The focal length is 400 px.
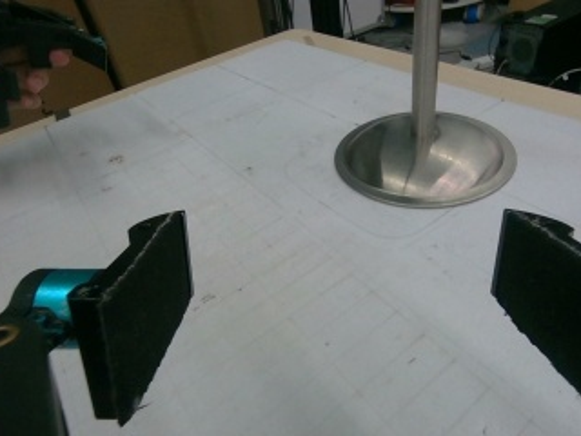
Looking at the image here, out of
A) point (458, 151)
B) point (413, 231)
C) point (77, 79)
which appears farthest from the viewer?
point (77, 79)

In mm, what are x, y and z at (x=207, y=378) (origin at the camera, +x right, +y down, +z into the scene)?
(-43, 84, 206)

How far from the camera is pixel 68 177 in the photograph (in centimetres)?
40.5

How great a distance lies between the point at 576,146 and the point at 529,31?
132.5cm

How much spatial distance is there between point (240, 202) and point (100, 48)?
0.698 ft

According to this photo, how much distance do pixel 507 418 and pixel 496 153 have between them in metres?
0.21

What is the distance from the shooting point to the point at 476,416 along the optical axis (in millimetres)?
170

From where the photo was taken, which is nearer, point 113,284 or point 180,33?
point 113,284

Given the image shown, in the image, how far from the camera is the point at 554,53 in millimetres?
1379

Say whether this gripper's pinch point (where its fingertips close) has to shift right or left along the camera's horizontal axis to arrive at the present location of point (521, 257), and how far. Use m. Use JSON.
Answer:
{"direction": "right", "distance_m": 0.041}

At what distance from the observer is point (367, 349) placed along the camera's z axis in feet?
0.68

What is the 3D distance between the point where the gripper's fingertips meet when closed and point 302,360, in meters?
0.12

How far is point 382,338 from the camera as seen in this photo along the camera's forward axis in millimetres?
209

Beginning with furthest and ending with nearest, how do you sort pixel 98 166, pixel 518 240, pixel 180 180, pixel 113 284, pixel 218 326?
pixel 98 166 → pixel 180 180 → pixel 218 326 → pixel 518 240 → pixel 113 284

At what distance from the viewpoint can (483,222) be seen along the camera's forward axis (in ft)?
0.86

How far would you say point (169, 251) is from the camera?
0.290 feet

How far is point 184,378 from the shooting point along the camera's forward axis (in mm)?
208

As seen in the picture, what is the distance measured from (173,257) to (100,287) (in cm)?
2.4

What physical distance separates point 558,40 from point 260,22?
1.29 meters

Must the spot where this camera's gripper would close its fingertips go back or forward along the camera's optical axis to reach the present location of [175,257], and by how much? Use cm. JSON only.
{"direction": "back", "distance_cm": 2.2}

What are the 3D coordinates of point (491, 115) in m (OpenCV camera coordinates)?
(0.190, -0.097, 0.367)

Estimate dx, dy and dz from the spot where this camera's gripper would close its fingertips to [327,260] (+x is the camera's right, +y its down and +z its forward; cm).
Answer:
(1.3, 2.2, 14.7)

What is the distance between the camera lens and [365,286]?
23.9 centimetres

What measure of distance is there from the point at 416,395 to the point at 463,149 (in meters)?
0.21

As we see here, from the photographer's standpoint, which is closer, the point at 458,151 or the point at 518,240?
the point at 518,240

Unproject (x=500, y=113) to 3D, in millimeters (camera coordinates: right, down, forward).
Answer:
(198, -99, 366)
